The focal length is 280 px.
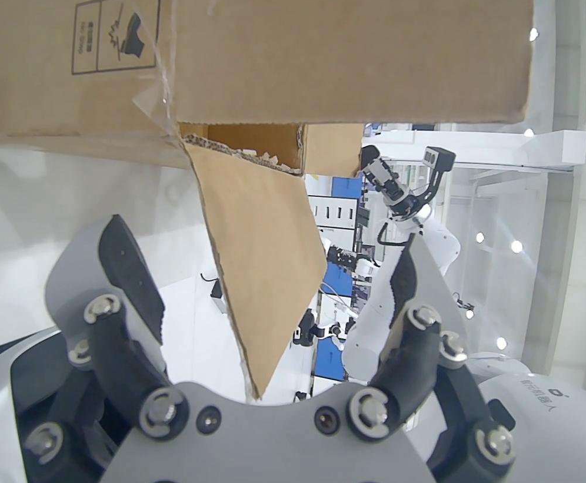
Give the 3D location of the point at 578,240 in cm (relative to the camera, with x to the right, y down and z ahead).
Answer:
(428.0, -0.2, 426.2)

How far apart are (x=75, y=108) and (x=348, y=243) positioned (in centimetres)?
324.5

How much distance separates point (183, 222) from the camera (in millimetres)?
401

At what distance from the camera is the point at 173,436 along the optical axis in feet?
0.185

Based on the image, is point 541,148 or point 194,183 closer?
point 194,183

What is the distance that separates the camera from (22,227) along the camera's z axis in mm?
187

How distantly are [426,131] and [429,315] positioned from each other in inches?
251.32

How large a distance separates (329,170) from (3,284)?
0.401m

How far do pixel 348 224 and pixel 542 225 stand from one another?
13.661 feet

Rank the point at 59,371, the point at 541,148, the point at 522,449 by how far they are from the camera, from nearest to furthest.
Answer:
the point at 522,449 → the point at 59,371 → the point at 541,148

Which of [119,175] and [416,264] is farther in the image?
[119,175]

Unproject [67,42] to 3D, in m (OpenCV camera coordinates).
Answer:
(-0.102, -0.090, 0.108)

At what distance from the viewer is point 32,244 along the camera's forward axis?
196 mm

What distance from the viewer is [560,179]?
4.652 meters

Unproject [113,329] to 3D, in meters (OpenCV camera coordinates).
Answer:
(-0.049, 0.024, 0.073)

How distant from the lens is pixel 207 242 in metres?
0.480

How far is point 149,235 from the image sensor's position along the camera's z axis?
1.078 ft

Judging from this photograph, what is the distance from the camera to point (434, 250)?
1.891 feet

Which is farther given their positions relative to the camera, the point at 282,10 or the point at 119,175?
the point at 119,175

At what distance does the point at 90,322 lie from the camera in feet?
0.242

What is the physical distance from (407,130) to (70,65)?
6525 millimetres

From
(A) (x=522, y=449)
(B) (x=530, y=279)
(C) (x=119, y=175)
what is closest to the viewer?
(C) (x=119, y=175)

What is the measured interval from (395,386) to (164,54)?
134mm
